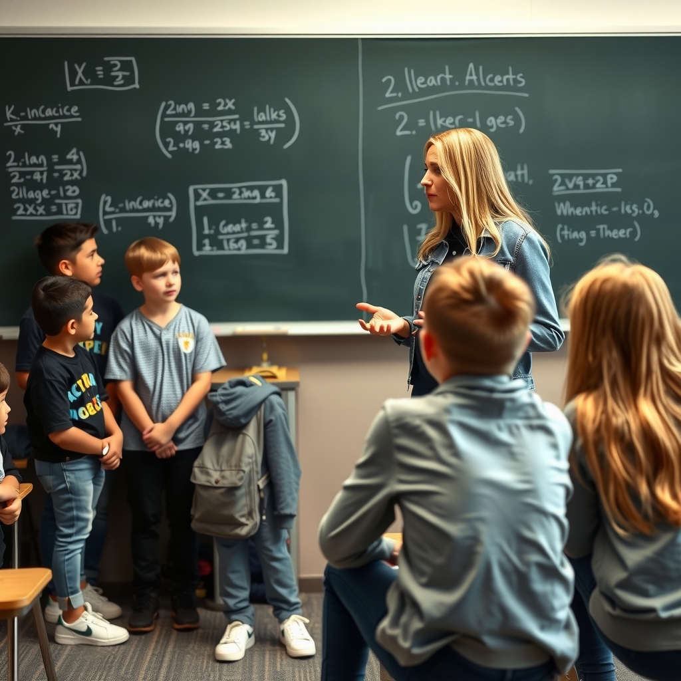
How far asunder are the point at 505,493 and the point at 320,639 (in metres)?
1.83

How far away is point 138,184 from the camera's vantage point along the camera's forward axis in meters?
3.22

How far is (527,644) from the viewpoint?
1.28 m

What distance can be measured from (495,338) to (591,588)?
75 centimetres

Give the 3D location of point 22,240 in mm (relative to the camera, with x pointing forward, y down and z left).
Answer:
(3203, -426, 1355)

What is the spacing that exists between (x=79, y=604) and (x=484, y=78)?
2660 mm

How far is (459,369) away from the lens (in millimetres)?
1308

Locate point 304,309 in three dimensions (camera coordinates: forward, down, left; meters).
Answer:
(3.30, -0.14, 0.16)

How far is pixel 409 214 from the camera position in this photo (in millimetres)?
3277

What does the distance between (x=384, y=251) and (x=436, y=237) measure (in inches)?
34.3

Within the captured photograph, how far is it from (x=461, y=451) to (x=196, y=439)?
198 centimetres

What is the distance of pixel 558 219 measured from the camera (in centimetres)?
331

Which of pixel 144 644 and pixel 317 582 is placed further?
pixel 317 582

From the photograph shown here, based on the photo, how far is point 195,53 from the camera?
3164 mm

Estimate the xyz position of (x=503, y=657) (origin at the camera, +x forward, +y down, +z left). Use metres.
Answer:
(1.27, 0.54, -0.28)

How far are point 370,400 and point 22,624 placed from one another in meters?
1.69

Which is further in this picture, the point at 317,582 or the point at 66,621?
the point at 317,582

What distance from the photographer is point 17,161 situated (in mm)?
3186

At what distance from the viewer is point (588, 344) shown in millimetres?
1492

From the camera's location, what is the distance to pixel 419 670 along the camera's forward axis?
53.2 inches
